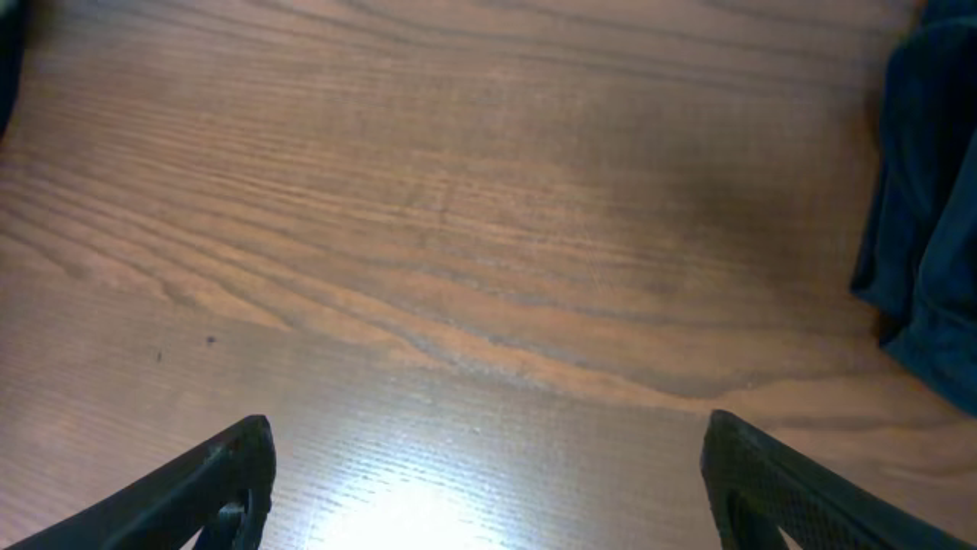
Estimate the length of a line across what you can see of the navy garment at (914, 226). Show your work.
True size: about 15.8 cm
Endpoints: (914, 32), (914, 372)
Size in the image = 372 - 32 = 340 px
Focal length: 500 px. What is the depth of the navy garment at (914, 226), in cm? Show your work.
Depth = focal length * true size / size in the image = 500 * 15.8 / 340 = 23.2 cm
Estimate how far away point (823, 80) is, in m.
0.274
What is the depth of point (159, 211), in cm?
34.0
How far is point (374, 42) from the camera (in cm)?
33.2
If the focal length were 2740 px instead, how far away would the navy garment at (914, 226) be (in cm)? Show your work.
Depth = focal length * true size / size in the image = 2740 * 15.8 / 340 = 127.3 cm
